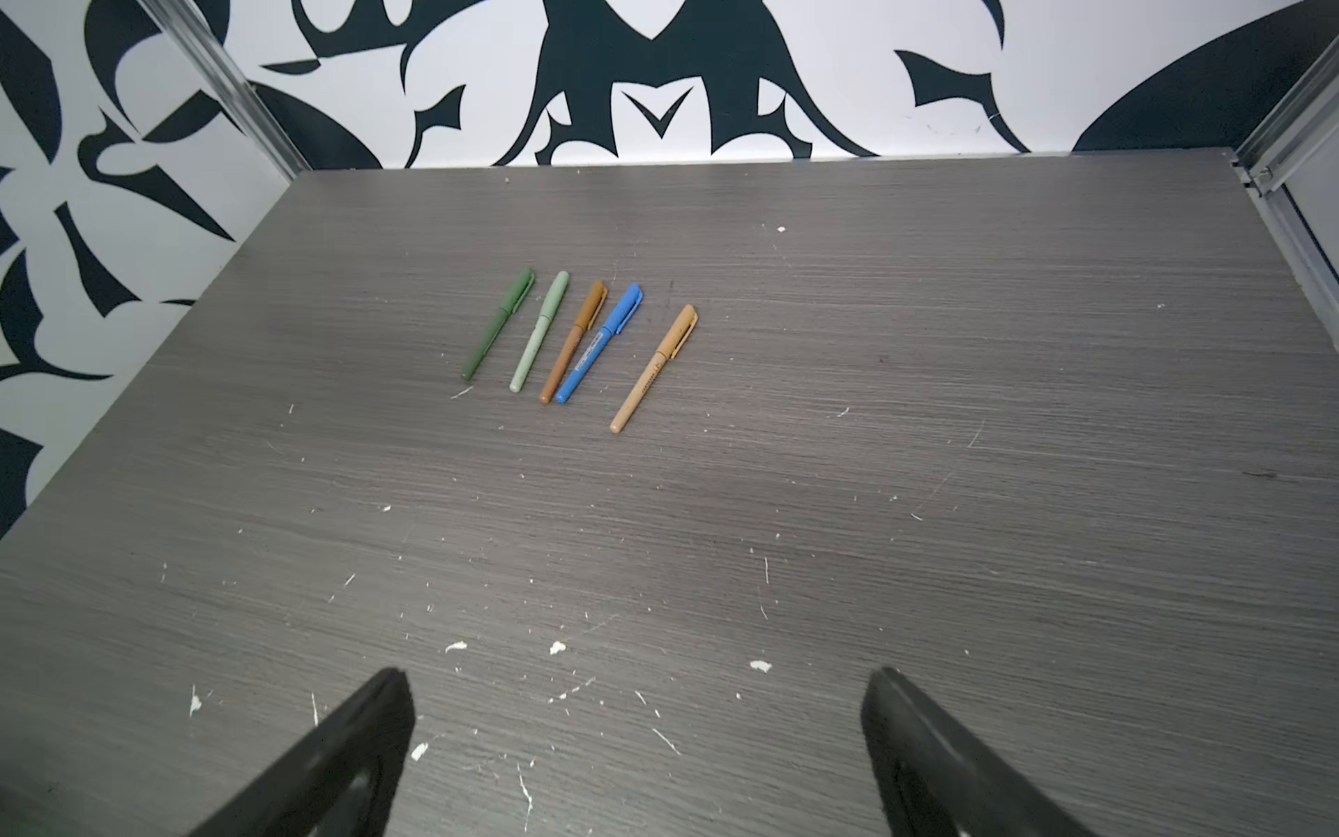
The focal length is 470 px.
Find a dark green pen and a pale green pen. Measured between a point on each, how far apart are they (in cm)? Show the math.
Dark green pen: pixel (523, 283), depth ≈ 49.9 cm
Pale green pen: pixel (565, 277), depth ≈ 49.1 cm
Difference in the image plane ≈ 4.6 cm
Depth difference = 49.9 - 49.1 = 0.8 cm
Total distance = sqrt(difference in the image plane^2 + depth difference^2) = sqrt(4.6^2 + 0.8^2) = 4.7 cm
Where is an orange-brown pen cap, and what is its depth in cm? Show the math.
Pixel: (685, 323)
Edges: (664, 355), (695, 309)
Size in pixels = sqrt((695 - 664)^2 + (355 - 309)^2) = 55 px
Physical size ≈ 5.3 cm
Distance = focal length * physical size / size in pixels = 470 * 5.3 / 55 = 45.3 cm
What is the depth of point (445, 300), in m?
0.521
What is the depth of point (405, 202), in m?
0.631
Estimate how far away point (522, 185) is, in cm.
60.5
